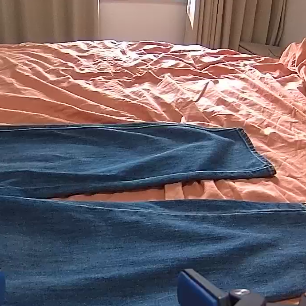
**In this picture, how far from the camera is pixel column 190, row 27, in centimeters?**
178.0cm

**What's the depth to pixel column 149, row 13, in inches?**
72.2in

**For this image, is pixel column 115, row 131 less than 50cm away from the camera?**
no

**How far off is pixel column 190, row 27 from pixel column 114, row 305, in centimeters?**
171.8cm

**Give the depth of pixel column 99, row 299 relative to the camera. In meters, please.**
0.333m

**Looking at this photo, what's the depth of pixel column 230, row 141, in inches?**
27.2in

